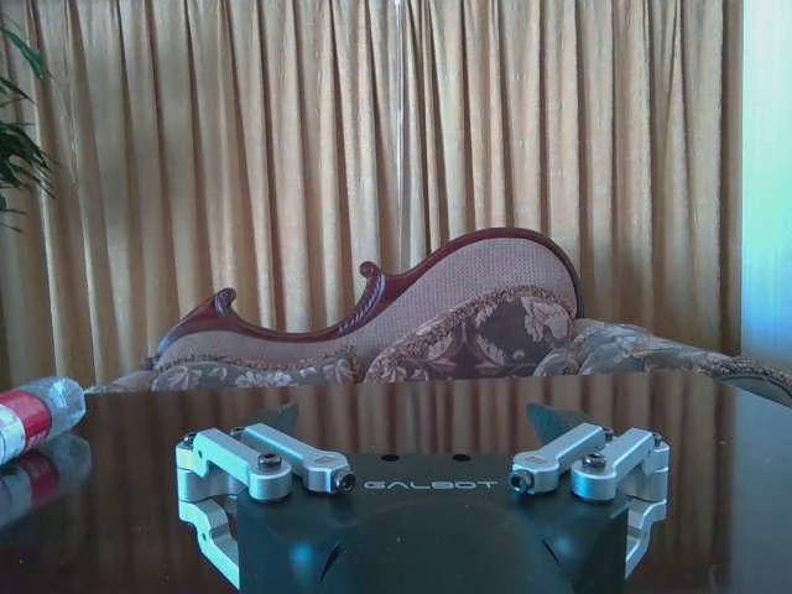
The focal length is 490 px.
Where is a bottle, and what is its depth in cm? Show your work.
Position in the image: (45, 407)
Opposite edges: (21, 386), (47, 439)
Span in the image = sqrt((47 - 21)**2 + (439 - 386)**2) = 59 px
Real span ~ 6.1 cm
Depth = focal length * real span / span in the image = 490 * 6.1 / 59 = 50.7 cm
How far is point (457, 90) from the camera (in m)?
2.35
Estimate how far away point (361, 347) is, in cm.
179.3
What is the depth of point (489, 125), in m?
2.37
